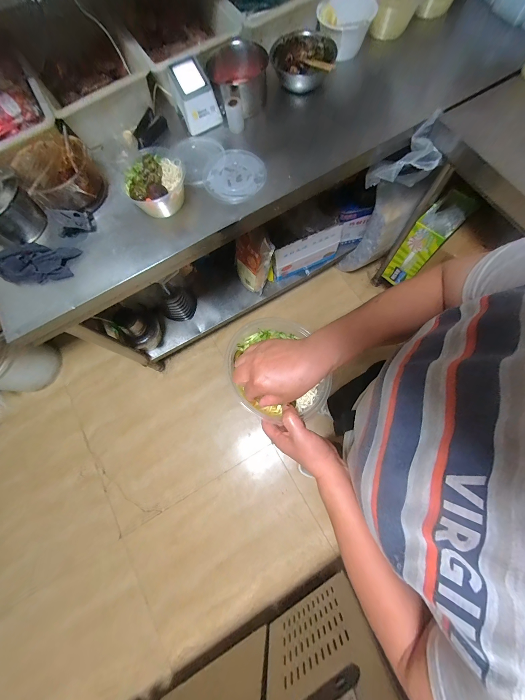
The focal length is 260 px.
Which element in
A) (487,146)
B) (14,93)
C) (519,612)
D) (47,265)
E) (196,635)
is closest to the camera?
(519,612)

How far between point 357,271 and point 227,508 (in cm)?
148.0

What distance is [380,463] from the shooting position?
276 mm

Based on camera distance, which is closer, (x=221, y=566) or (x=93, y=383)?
(x=221, y=566)

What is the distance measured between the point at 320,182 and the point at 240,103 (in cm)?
30.8

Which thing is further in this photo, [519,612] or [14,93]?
[14,93]

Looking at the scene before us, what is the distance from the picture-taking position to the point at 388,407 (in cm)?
29.6

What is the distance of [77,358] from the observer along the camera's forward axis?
4.978ft

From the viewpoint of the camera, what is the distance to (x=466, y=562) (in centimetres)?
18.5

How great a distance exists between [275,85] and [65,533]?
198.7cm

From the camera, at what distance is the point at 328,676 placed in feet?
2.163

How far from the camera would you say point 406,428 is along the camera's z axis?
0.266 meters

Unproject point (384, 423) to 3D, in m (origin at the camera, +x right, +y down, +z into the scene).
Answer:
(0.136, 0.082, 0.293)

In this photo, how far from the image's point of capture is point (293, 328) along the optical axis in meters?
1.566

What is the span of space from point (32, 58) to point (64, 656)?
2115mm

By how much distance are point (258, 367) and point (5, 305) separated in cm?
75.0

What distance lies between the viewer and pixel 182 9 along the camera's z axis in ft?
2.831

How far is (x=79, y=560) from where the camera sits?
1.210 metres

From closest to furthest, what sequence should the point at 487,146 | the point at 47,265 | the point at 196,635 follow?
1. the point at 47,265
2. the point at 487,146
3. the point at 196,635

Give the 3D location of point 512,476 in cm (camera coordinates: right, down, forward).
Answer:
(17.3, 8.7, 18.2)

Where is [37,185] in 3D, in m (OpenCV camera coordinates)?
(-0.551, -0.403, 0.643)

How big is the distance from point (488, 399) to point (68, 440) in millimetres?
1825

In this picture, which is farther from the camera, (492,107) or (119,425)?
(119,425)
